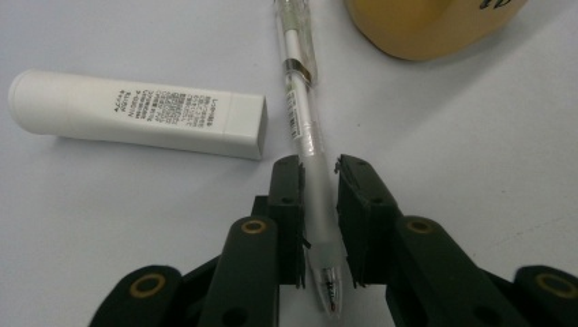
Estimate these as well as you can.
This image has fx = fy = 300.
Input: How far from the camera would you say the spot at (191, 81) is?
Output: Approximately 13.1 centimetres.
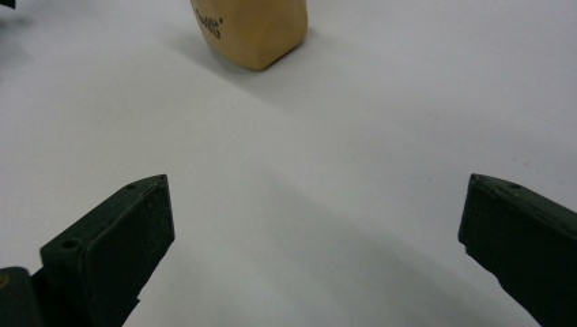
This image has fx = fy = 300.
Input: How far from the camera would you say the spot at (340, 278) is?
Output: Approximately 12.7 centimetres.
